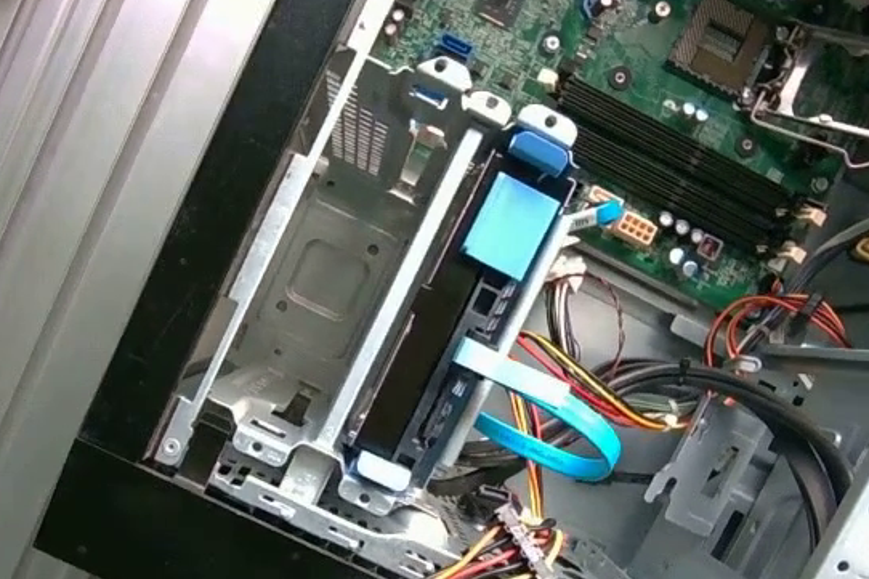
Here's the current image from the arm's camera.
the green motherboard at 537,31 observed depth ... 13 in
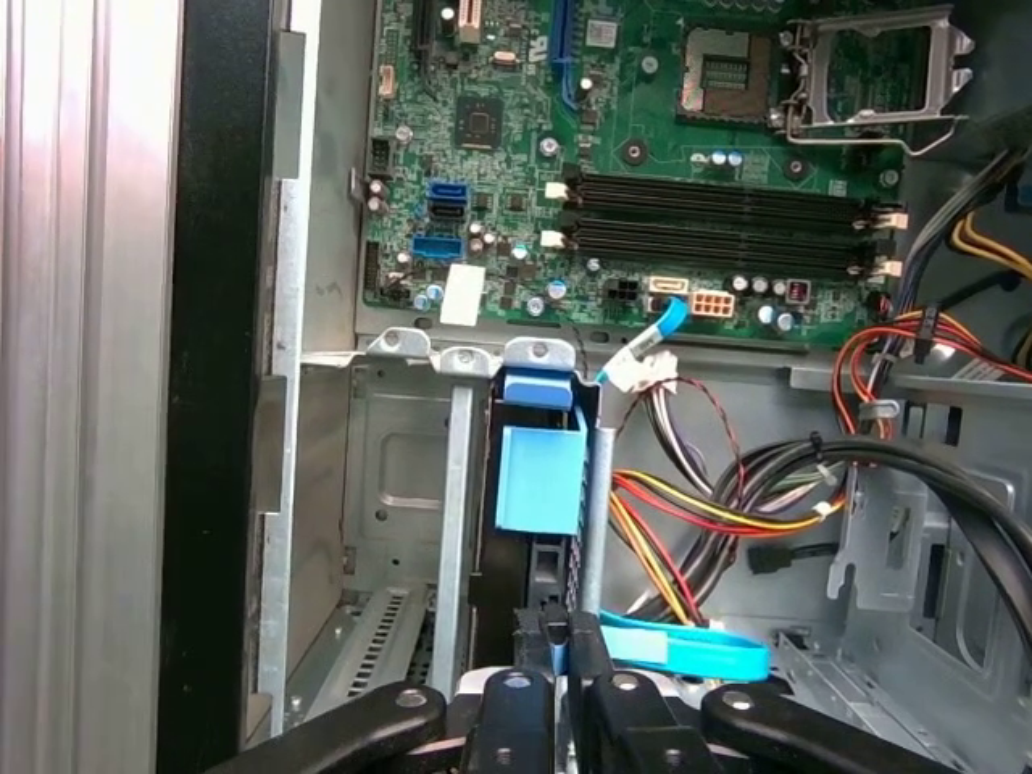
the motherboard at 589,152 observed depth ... 11 in
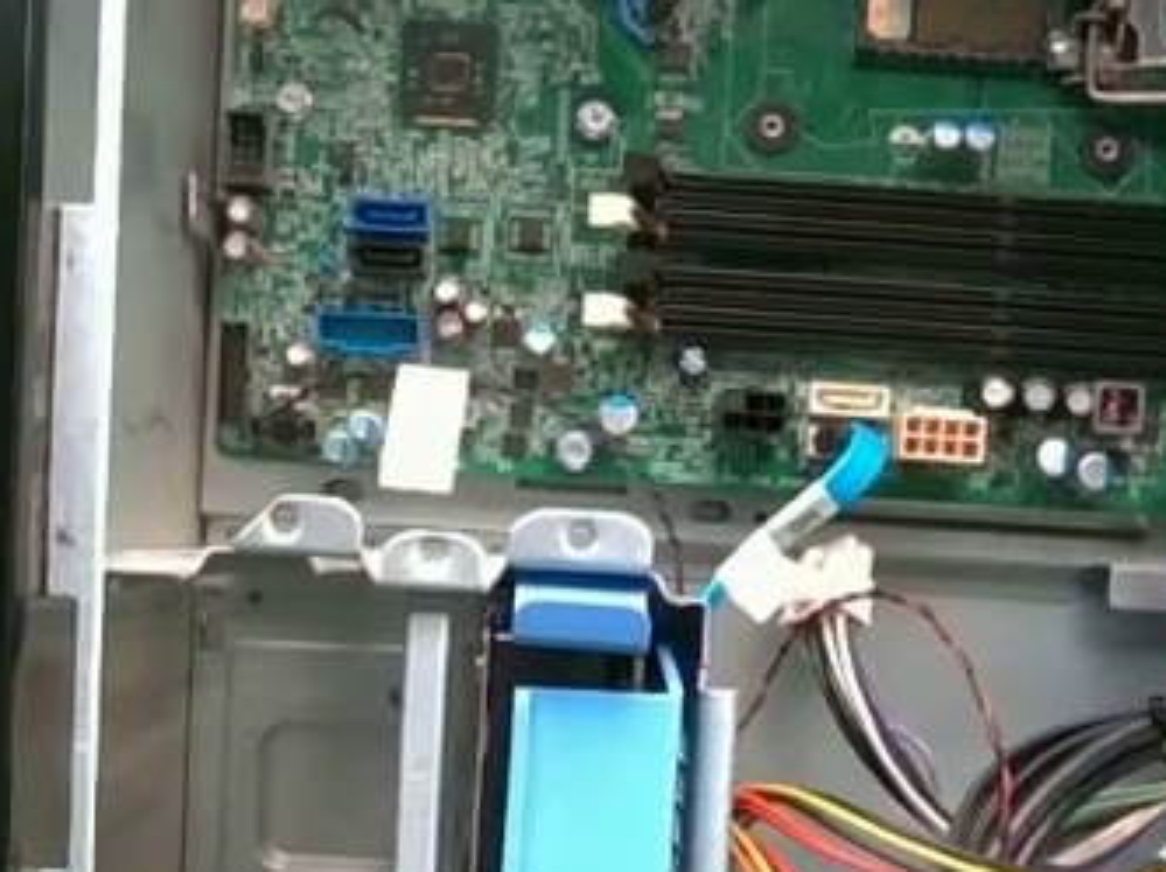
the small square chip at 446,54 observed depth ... 12 in
